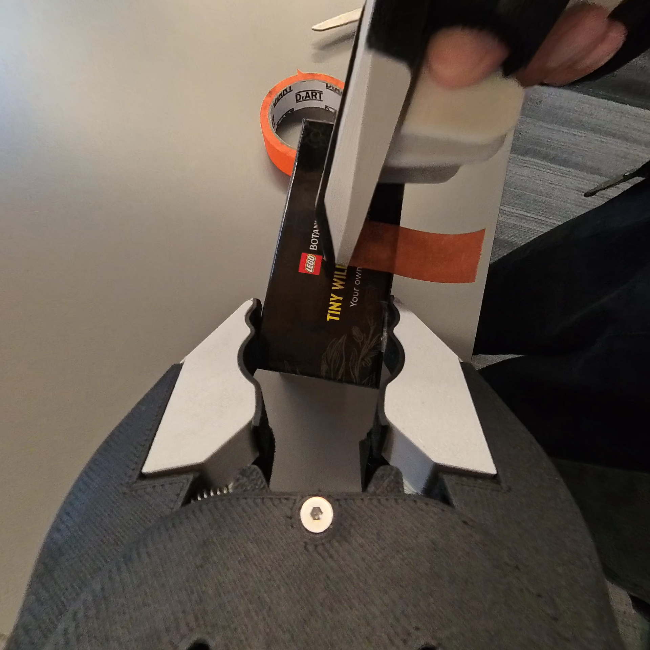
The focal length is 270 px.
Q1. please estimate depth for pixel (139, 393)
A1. Depth: 9 in.

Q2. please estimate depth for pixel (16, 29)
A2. Depth: 11 in.

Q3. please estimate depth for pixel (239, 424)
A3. Depth: 3 in.

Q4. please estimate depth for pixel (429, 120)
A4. Depth: 4 in.

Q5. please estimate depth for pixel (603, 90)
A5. Depth: 48 in.

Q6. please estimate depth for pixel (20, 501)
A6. Depth: 8 in.

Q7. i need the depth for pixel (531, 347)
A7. It's roughly 13 in from the lens.

